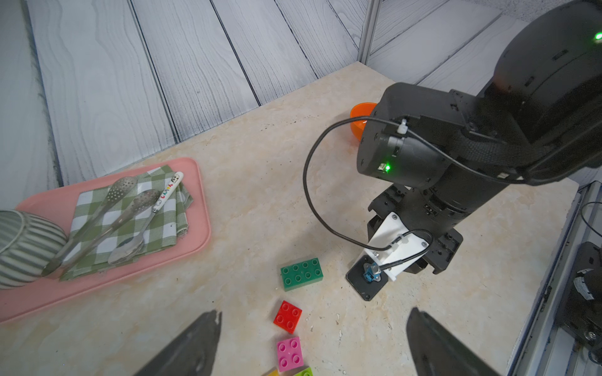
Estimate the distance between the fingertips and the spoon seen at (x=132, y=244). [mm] 364
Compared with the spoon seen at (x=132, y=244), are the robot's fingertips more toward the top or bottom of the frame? bottom
